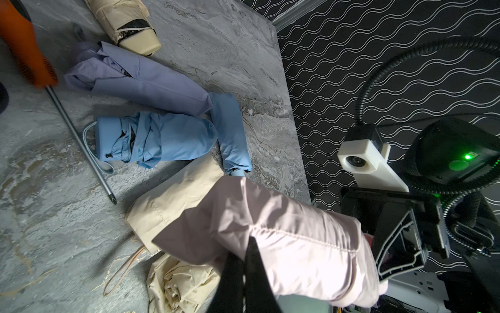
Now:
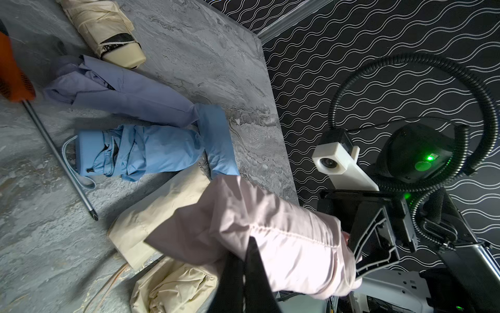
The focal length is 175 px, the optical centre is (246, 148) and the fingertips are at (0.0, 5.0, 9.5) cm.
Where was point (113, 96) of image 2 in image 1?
[129, 83]
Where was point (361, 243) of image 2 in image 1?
[385, 247]
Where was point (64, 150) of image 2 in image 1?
[84, 136]
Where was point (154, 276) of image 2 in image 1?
[168, 259]
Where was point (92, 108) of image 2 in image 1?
[110, 95]
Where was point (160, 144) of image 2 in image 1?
[175, 133]
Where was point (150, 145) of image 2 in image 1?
[165, 133]
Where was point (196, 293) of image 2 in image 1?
[208, 278]
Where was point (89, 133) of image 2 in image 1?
[108, 119]
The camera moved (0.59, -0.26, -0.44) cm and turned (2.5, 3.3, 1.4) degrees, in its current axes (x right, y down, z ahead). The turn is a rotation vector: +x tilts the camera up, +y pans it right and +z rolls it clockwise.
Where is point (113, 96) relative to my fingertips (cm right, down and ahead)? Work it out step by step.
Match in image 1: (129, 83)
Lens distortion: small
Corrected for the turn = (129, 83) rotated by (-2.5, -3.3, -1.4) degrees = (114, 92)
Disparity in y = 92 − 96 = -4 px, too small to triangulate
Depth by eye ≈ 22.3 cm
Right of the camera ≈ -17.0 cm
Down from the camera ≈ -6.2 cm
Offset = (right, down, depth) − fingertips = (-17.0, -6.2, 22.3) − (0.0, 5.0, 9.5) = (-17.0, -11.2, 12.8) cm
Between the fingers? no
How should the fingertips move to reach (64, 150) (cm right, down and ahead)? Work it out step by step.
Match in image 1: (84, 136)
Lens distortion: small
Corrected for the turn = (84, 136) rotated by (-2.5, -3.3, -1.4) degrees = (64, 147)
Disparity in y = 147 − 150 = -3 px, too small to triangulate
Depth by eye ≈ 20.3 cm
Right of the camera = (x − centre x) × depth ÷ focal length = (64 − 246) × 20.3 ÷ 175 = -21.1 cm
Down from the camera = (y − centre y) × depth ÷ focal length = (150 − 148) × 20.3 ÷ 175 = 0.2 cm
Offset = (right, down, depth) − fingertips = (-21.1, 0.2, 20.3) − (0.0, 5.0, 9.5) = (-21.1, -4.8, 10.8) cm
Between the fingers? no
